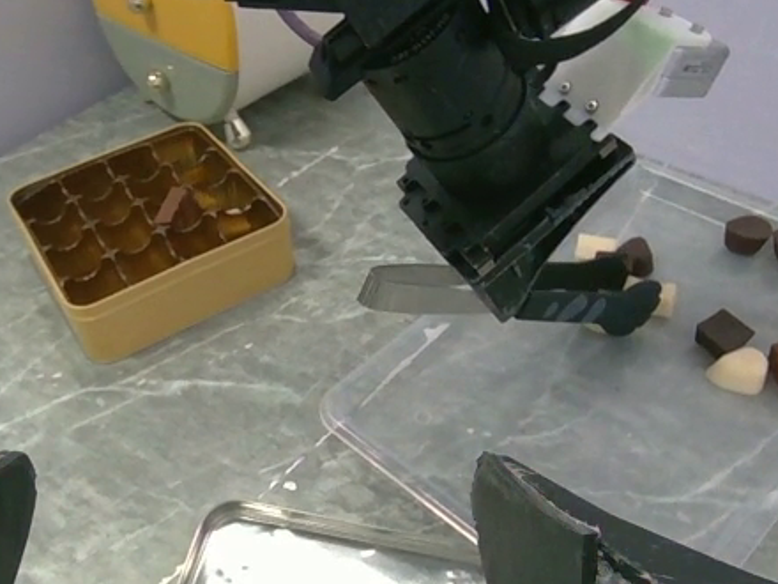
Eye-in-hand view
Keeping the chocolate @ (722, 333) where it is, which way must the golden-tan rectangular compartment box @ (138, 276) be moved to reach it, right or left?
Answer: right
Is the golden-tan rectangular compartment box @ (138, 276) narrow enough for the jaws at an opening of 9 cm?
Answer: no
